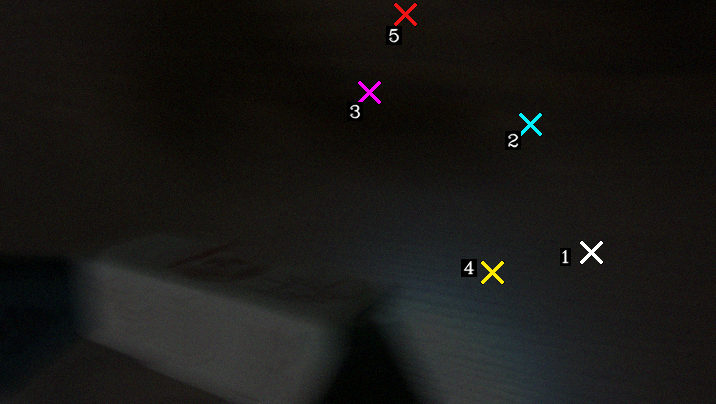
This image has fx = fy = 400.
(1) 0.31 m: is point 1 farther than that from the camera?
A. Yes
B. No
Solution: B. No
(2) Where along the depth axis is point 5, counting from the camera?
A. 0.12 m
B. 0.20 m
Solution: B. 0.20 m
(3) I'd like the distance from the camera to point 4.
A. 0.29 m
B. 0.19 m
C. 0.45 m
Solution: B. 0.19 m
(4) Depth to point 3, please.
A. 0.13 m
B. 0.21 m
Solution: B. 0.21 m
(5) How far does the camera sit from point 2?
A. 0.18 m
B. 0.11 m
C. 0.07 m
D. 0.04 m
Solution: A. 0.18 m
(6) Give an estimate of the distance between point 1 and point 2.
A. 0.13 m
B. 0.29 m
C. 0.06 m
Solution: C. 0.06 m
